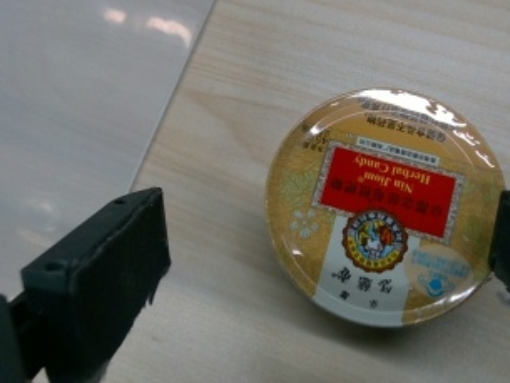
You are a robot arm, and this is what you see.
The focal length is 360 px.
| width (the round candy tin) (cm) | 6.5 |
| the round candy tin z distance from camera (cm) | 10.6 |
